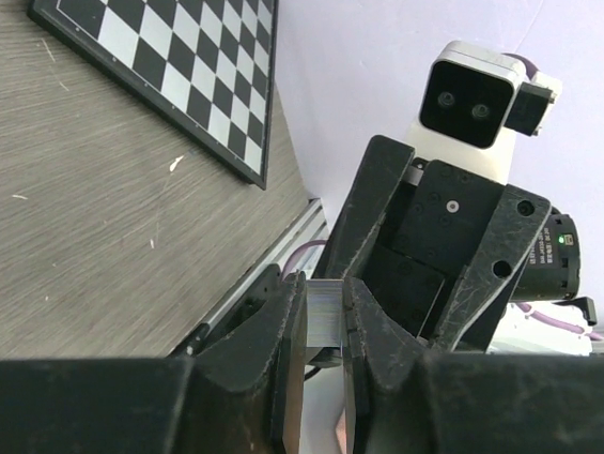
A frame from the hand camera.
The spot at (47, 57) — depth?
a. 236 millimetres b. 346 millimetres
b.

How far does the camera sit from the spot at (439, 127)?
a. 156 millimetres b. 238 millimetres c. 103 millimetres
b.

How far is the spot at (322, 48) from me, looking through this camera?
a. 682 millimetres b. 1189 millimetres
a.

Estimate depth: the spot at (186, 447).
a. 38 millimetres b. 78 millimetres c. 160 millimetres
a.

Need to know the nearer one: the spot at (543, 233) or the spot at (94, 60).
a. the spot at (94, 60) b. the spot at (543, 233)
b.

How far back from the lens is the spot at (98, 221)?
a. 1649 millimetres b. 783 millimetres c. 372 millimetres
c.

